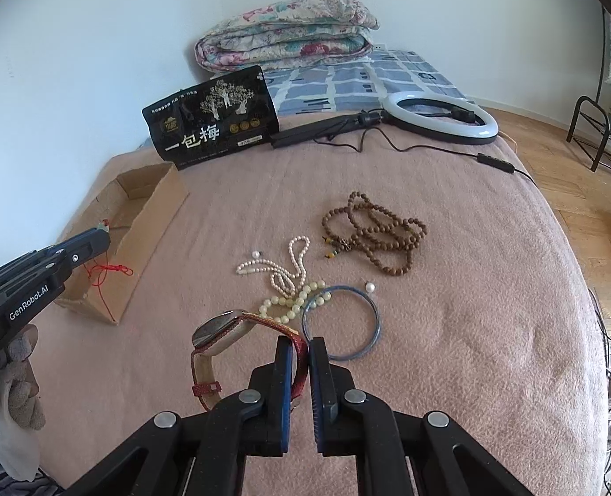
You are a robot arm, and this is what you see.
| lens-to-surface at (x=465, y=281) distance | 24.1 centimeters |
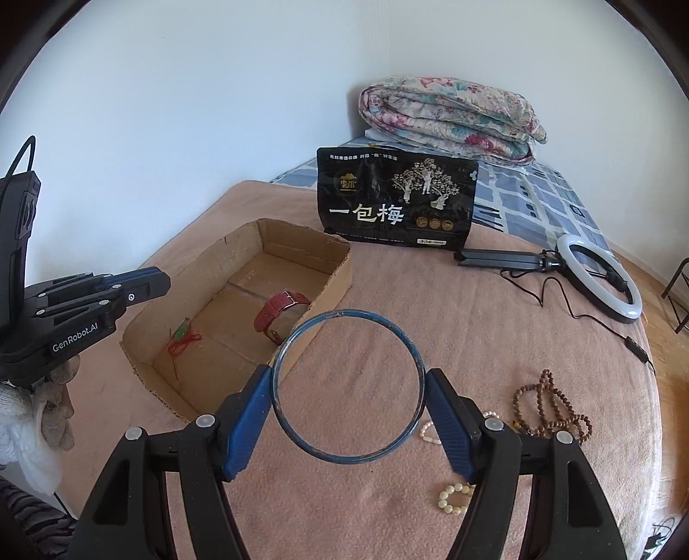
| lens-to-surface at (x=241, y=413) distance | 7.8 centimeters |
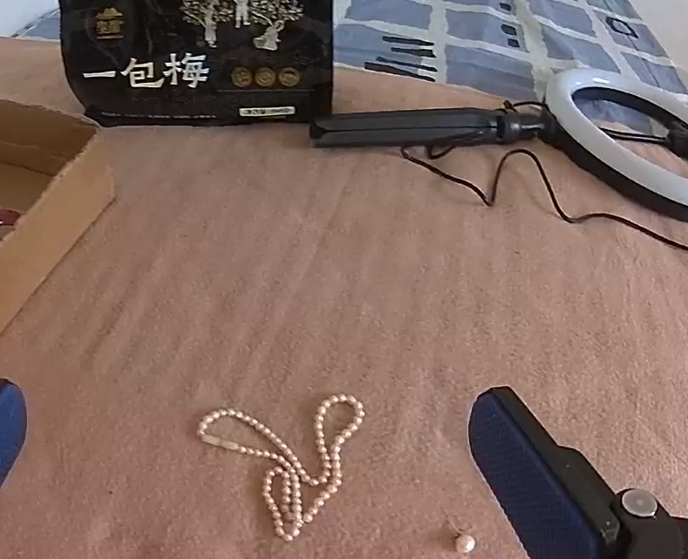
| lens-to-surface at (x=449, y=552) distance | 23.2 centimeters |
